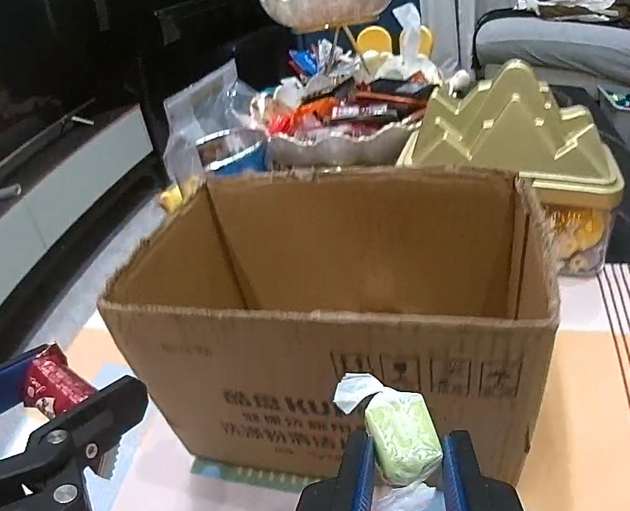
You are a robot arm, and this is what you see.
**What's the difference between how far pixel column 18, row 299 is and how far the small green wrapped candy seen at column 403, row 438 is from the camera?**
About 104.5 centimeters.

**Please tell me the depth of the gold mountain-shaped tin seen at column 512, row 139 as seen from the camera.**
About 34.9 centimeters.

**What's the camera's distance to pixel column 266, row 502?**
About 27.2 centimeters.

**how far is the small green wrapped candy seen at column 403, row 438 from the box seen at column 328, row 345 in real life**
About 7.9 centimeters.

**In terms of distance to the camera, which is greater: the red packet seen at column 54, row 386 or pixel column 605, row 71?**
Pixel column 605, row 71.

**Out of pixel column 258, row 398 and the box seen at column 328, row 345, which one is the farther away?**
Pixel column 258, row 398.

